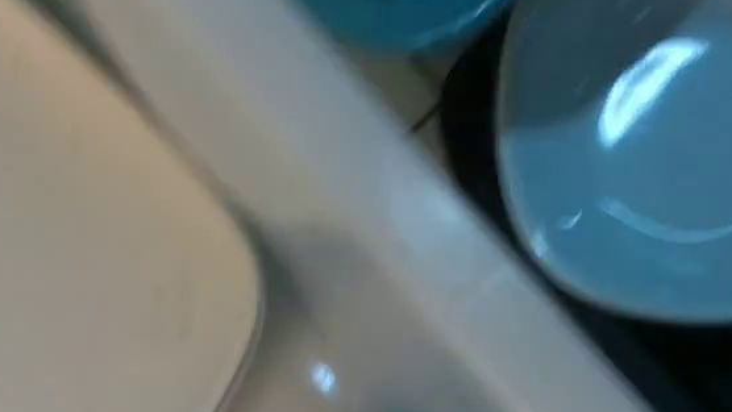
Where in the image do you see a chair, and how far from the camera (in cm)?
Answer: chair not found
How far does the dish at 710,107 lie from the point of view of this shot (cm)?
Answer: 37.6
